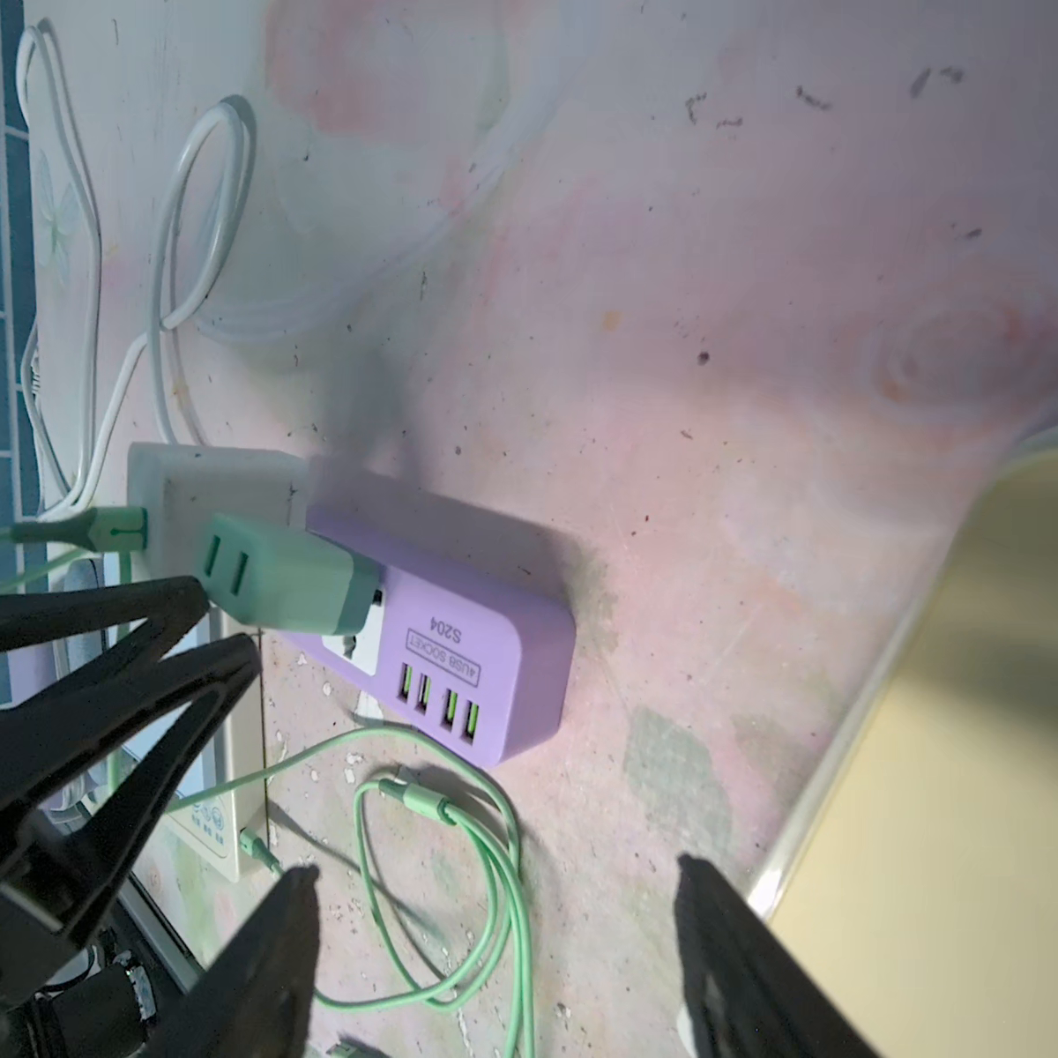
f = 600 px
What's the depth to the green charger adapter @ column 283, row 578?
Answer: 19.0 centimeters
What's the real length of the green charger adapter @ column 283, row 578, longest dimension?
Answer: 5.8 centimeters
